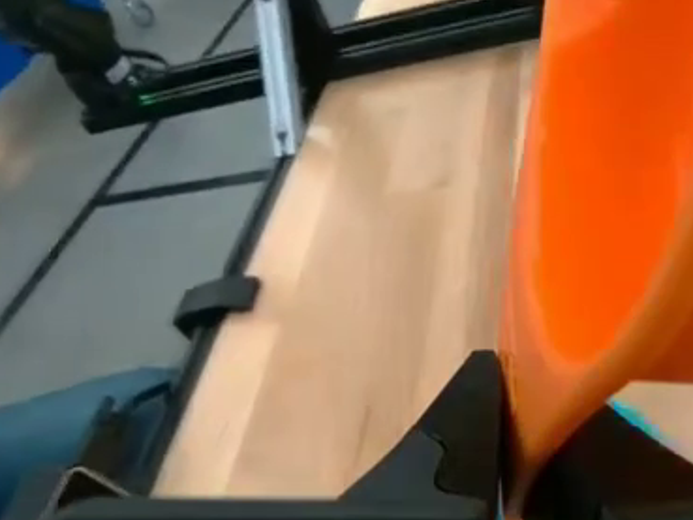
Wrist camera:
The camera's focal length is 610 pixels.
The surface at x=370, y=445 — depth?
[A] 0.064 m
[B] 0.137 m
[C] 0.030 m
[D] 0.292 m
[D] 0.292 m
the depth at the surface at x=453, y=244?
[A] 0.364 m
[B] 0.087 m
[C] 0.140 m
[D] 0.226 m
[A] 0.364 m
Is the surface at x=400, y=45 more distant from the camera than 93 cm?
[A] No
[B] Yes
[A] No
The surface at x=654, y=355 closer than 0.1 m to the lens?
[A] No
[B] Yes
[B] Yes
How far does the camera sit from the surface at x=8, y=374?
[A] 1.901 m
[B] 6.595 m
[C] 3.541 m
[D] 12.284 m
[A] 1.901 m
